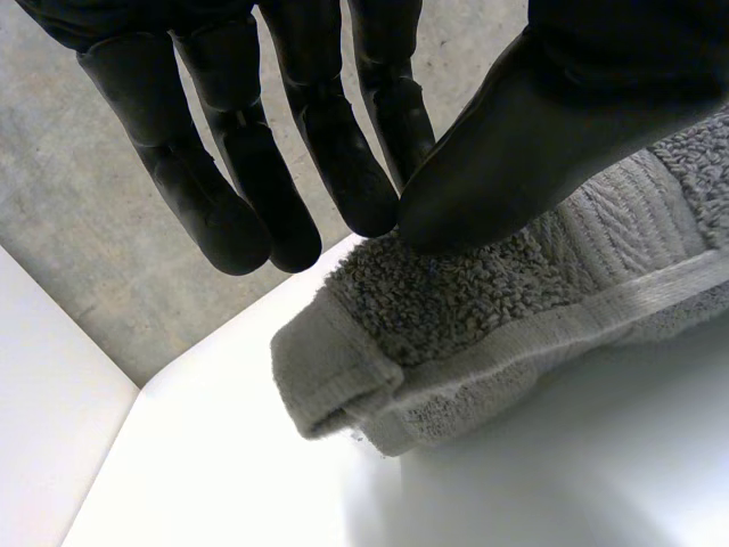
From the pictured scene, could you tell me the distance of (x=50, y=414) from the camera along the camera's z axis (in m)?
0.492

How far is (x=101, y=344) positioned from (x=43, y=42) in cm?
41.6

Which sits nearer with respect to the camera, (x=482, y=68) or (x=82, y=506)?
(x=82, y=506)

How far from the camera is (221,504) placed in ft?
1.043

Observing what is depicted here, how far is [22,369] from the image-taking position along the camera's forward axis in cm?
49.7

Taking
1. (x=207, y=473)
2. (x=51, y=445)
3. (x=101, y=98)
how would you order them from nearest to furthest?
(x=207, y=473)
(x=51, y=445)
(x=101, y=98)

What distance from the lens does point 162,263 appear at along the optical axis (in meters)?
0.665

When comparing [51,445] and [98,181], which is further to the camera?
[98,181]

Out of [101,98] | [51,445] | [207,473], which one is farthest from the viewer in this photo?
[101,98]

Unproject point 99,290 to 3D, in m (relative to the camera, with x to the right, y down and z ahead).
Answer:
(-0.390, 0.019, 0.651)

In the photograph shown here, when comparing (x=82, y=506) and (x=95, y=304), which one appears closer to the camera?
(x=82, y=506)

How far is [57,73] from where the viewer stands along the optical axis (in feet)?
1.920

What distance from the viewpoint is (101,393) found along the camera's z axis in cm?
59.2

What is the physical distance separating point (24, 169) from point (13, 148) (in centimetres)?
2.8

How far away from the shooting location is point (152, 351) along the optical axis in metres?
0.688

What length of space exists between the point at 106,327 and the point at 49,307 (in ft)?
0.260

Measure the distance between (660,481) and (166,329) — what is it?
2.182ft

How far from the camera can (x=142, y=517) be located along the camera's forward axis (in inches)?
14.09

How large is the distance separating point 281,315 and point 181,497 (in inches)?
10.94

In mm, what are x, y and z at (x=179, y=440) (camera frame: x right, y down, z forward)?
(-186, 163, 444)

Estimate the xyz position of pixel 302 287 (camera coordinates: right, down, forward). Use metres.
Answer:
(-0.091, 0.015, 0.644)

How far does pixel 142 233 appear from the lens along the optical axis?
651 mm

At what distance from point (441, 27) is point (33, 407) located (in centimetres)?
74.8
